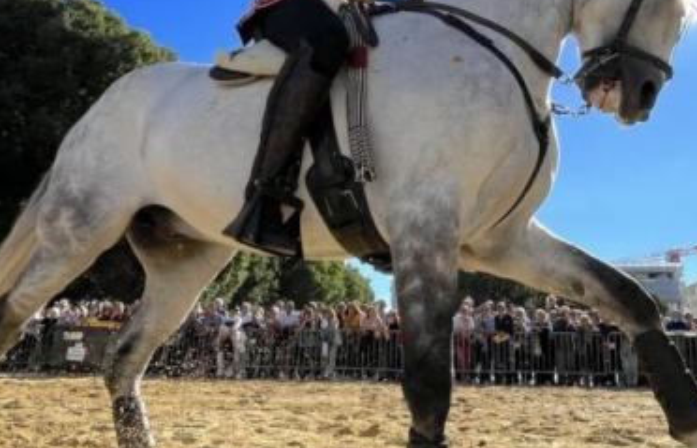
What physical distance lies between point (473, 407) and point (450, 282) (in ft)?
24.7

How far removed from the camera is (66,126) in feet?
87.0

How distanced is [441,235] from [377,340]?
50.0ft

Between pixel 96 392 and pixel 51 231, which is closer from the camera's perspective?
pixel 51 231

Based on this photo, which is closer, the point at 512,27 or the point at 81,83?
the point at 512,27

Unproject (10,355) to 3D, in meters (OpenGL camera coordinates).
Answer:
(-8.40, -3.23, -19.24)

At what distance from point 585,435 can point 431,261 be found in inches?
180

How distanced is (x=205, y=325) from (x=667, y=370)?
56.1 feet

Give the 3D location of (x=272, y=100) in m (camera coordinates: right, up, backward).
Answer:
(-0.34, 0.58, -3.25)

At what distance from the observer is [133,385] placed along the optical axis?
4378mm

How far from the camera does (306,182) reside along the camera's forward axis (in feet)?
10.5

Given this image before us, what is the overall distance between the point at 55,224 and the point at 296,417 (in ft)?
15.4

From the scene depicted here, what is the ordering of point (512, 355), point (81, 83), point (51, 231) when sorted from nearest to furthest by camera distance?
point (51, 231) → point (512, 355) → point (81, 83)

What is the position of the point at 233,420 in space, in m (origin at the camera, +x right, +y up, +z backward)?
(-1.16, -2.03, -7.68)

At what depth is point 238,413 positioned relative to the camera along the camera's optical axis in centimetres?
864

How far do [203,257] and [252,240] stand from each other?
1350 mm

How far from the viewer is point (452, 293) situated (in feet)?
8.74

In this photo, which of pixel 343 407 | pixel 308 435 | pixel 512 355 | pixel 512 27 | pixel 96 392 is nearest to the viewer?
pixel 512 27

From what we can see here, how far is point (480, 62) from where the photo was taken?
117 inches

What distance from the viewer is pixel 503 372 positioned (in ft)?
54.2

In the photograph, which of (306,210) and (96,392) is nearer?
(306,210)

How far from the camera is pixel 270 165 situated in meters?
3.22

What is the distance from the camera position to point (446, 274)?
2.67 m
